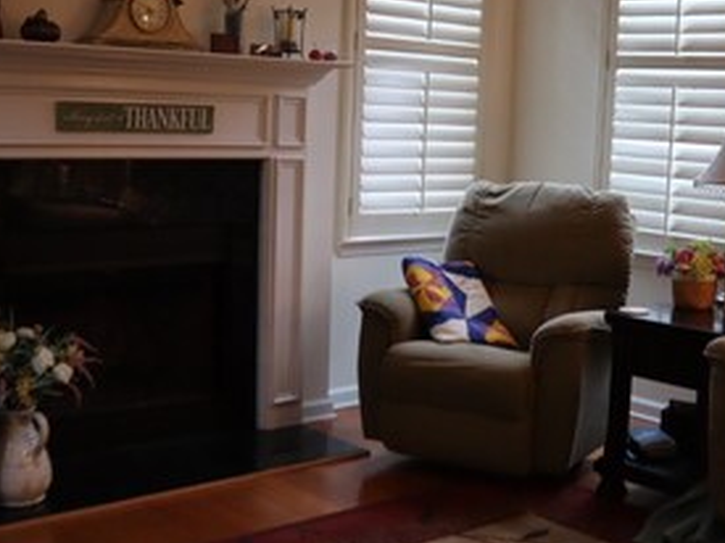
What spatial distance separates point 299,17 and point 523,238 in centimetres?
116

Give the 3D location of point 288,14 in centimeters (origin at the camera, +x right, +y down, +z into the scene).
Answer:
(-26, -93, 433)

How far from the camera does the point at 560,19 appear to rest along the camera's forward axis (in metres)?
5.10

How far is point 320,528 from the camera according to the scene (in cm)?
362

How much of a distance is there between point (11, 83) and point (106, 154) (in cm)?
39

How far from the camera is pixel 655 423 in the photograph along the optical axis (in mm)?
4740

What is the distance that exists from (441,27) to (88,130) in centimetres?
173

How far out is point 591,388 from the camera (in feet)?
13.1

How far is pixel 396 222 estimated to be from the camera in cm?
502

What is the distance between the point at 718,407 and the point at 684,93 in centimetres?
164

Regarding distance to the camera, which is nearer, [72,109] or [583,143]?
[72,109]

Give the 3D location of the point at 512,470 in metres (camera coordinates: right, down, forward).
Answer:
(0.50, 0.66, 3.95)

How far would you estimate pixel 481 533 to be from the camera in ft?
11.8

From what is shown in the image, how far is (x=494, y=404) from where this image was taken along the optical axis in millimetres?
3921

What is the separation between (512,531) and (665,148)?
6.08 feet

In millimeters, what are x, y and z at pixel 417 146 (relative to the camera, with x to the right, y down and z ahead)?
(237, -531, 5054)

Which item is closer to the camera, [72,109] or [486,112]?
[72,109]

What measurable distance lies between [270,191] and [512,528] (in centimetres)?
155

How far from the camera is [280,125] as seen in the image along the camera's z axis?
4378mm

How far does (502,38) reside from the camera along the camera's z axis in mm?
5275
